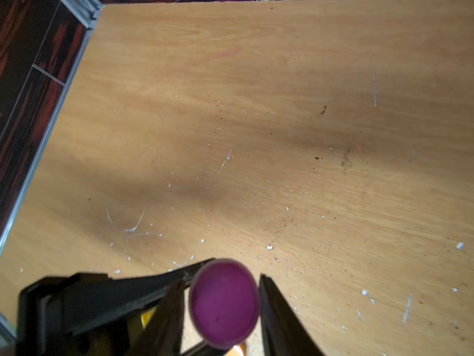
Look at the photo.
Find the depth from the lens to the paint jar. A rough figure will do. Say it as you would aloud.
Nine centimetres
